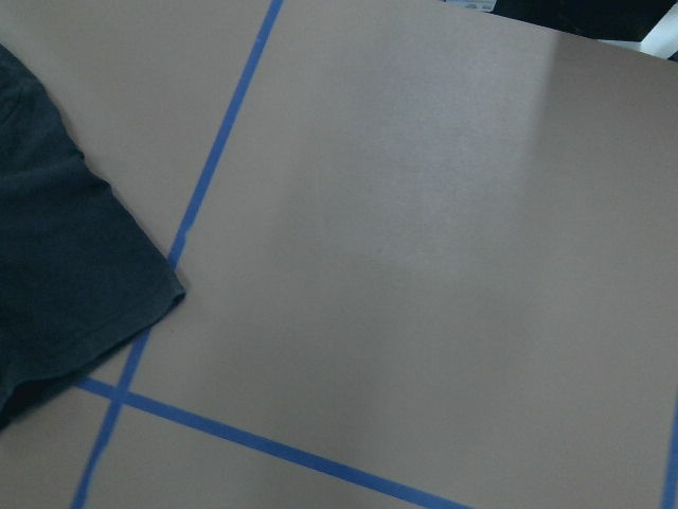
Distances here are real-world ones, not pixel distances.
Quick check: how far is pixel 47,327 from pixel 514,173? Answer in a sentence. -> Pixel 514,173 lies at a distance from pixel 47,327 of about 39.3 centimetres.
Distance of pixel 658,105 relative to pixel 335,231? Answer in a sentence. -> The segment joining pixel 335,231 and pixel 658,105 has a length of 29.4 centimetres.
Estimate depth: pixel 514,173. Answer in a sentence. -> Pixel 514,173 appears at a camera distance of 40.2 centimetres.
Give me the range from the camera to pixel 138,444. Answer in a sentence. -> Along the camera's viewing axis, pixel 138,444 is 36.2 centimetres out.
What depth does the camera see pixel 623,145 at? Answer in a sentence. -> Relative to the camera, pixel 623,145 sits at a depth of 40.5 centimetres.
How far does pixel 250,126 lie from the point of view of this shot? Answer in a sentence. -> Pixel 250,126 lies at roughly 41.8 centimetres from the camera.
